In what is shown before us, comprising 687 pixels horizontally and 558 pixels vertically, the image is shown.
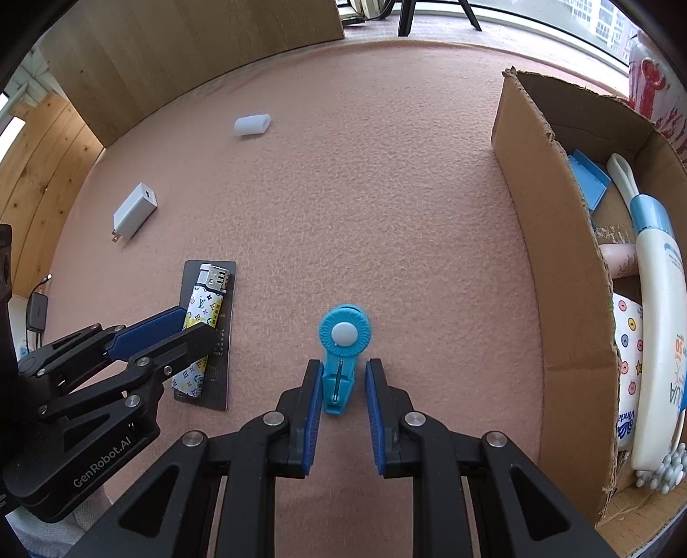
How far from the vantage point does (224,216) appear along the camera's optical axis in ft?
0.585

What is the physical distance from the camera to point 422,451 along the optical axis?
61mm

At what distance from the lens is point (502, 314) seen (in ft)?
0.388

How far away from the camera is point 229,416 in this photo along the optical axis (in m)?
0.131

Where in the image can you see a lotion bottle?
(659, 375)

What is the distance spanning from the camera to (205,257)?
6.70 inches

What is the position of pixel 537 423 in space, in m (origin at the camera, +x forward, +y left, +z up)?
(0.095, -0.100, -0.071)

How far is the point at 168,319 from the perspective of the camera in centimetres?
13.9

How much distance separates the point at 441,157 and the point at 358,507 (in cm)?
21.2

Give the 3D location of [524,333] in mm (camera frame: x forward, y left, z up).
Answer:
(112, -92, -26)

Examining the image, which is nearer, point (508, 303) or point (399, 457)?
point (399, 457)

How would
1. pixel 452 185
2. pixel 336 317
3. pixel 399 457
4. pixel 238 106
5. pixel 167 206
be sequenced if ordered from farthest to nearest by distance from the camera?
1. pixel 238 106
2. pixel 167 206
3. pixel 452 185
4. pixel 336 317
5. pixel 399 457

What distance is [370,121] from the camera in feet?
0.588

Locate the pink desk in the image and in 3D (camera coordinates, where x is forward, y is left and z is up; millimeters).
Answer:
[386,192], at (155, -26, 52)

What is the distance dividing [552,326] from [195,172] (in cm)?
28.8

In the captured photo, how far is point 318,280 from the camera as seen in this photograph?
145 mm

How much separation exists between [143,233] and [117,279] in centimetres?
5.5

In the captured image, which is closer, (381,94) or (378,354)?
(378,354)

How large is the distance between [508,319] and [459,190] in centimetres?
8.0
